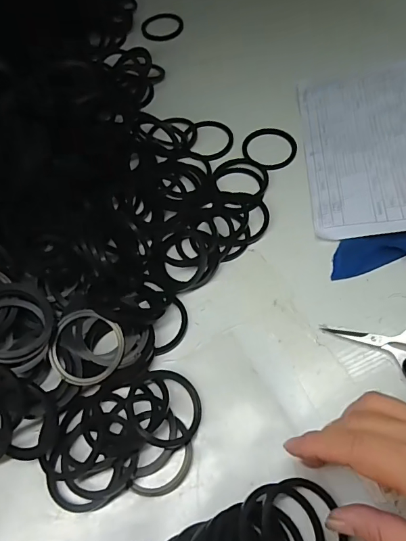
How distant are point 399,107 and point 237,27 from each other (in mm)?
251

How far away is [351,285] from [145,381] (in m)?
0.19

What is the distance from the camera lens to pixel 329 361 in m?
0.32

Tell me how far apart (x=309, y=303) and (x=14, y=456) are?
0.25 metres

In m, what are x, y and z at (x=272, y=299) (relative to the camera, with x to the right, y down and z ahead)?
(0.059, 0.025, 0.349)

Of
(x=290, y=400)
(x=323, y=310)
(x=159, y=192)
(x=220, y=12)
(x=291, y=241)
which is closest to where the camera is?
(x=290, y=400)

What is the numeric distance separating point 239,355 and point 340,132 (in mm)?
260

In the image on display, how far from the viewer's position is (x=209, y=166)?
0.42 metres

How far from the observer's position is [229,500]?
0.28 m

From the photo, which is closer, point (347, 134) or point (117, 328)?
point (117, 328)

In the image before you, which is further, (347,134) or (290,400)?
(347,134)

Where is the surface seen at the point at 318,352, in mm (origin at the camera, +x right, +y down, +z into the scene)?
(91, 65, 324)

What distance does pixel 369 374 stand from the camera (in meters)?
0.31

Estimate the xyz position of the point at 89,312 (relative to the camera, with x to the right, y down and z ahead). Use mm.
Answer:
(-88, 32, 316)

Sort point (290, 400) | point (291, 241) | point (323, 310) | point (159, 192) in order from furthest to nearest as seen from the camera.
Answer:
point (159, 192) > point (291, 241) > point (323, 310) > point (290, 400)

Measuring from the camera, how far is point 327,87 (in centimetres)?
45.0

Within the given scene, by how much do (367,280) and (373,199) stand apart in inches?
3.16

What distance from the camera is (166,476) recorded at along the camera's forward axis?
0.949 ft

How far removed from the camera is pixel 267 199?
399 millimetres

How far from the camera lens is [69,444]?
296 mm

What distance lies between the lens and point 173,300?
13.82 inches

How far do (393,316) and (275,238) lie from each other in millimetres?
120

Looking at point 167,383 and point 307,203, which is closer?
point 167,383
